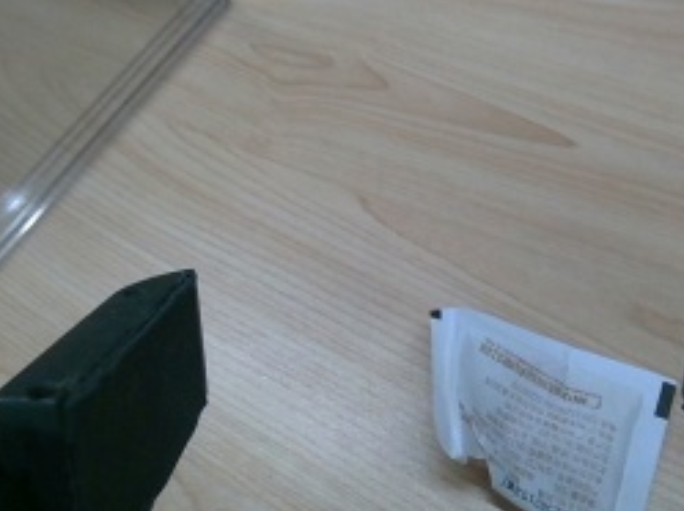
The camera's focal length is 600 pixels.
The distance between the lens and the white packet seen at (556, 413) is 154 millimetres.
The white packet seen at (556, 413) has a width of 57 millimetres.
